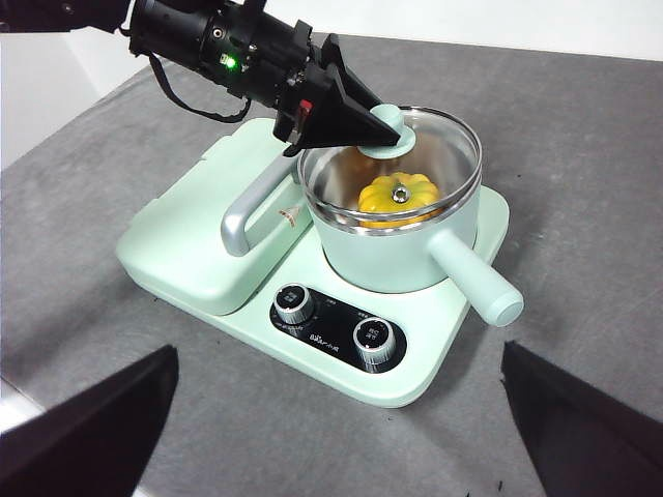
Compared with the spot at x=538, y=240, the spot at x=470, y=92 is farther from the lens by 19.3cm.
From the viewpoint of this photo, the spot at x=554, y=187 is 53.8cm away.
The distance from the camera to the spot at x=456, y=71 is 73.1cm.
